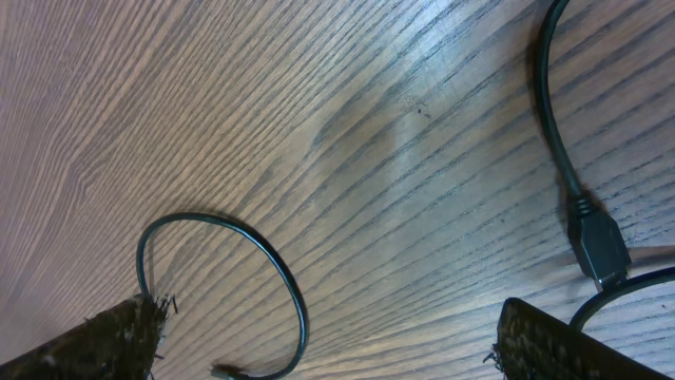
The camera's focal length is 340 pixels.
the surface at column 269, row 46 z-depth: 16 cm
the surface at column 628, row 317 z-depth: 15 cm
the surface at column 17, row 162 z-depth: 29 cm
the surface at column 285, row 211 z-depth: 20 cm
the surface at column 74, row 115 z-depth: 24 cm
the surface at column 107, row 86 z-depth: 21 cm
